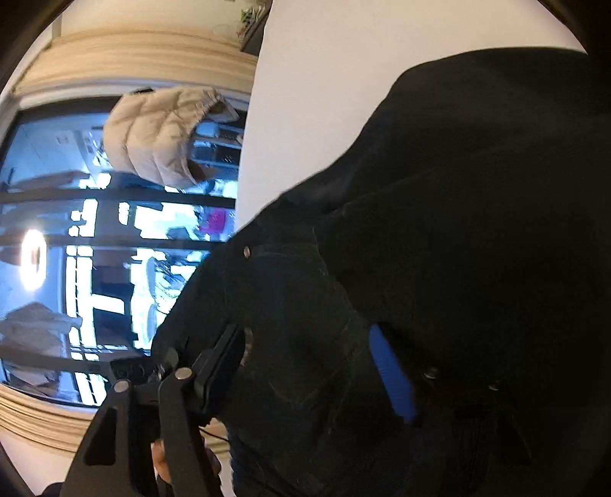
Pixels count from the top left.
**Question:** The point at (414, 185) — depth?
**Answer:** 10.2 centimeters.

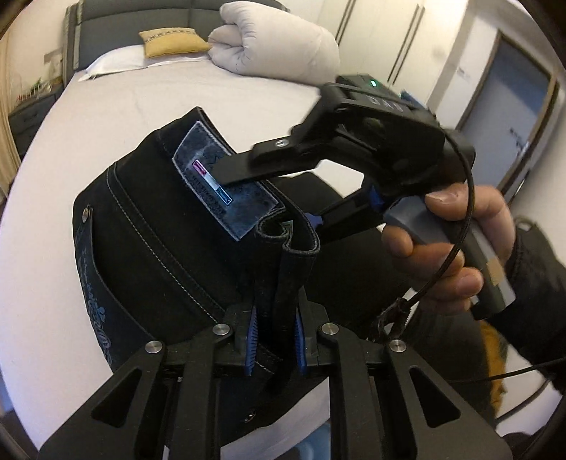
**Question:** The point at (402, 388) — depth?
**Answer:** 4.9 centimeters.

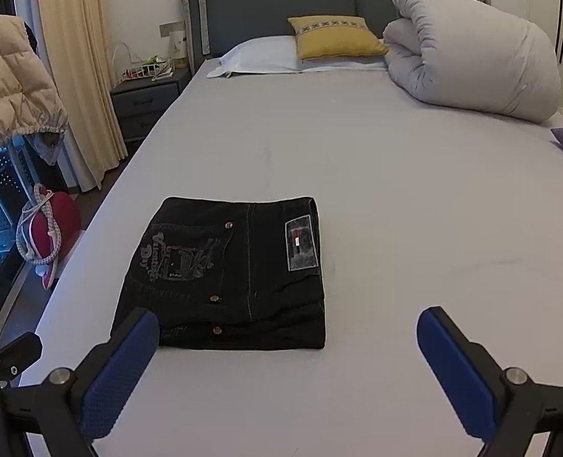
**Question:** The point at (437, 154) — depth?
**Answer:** 66.9 centimeters.

